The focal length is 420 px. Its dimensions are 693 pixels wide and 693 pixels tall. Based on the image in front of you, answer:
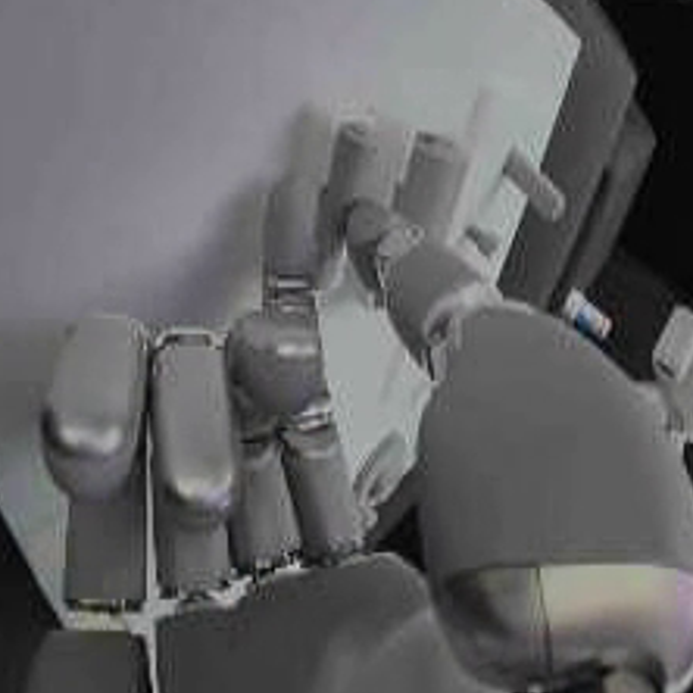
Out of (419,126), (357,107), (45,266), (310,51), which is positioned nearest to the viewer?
(45,266)

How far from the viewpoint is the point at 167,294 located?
4.78 inches

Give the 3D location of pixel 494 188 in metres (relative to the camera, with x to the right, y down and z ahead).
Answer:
(0.094, -0.080, 0.248)

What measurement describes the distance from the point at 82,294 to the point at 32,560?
0.086 m

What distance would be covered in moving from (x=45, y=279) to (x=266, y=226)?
6.5 cm

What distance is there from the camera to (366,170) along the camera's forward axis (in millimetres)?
129

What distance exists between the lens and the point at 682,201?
2.096m

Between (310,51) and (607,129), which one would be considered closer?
(310,51)

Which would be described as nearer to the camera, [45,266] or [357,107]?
[45,266]

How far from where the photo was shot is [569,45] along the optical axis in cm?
25.0

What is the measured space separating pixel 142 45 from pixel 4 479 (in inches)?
4.21

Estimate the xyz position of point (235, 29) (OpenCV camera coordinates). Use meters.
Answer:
(-0.030, -0.066, 0.095)

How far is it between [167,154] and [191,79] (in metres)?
0.017

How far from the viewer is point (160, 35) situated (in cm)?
8.3

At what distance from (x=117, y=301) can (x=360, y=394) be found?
0.164m

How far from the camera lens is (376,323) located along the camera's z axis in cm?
22.3

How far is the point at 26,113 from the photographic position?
6.9 centimetres

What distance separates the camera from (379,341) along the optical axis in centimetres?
23.7

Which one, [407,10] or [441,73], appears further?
[441,73]

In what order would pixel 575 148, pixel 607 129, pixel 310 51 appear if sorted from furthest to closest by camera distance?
pixel 607 129, pixel 575 148, pixel 310 51

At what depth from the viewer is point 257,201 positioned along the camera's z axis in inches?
5.08

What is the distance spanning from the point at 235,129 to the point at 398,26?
6.9 cm

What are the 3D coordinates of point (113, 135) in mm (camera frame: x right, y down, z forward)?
(-56, -40, 87)
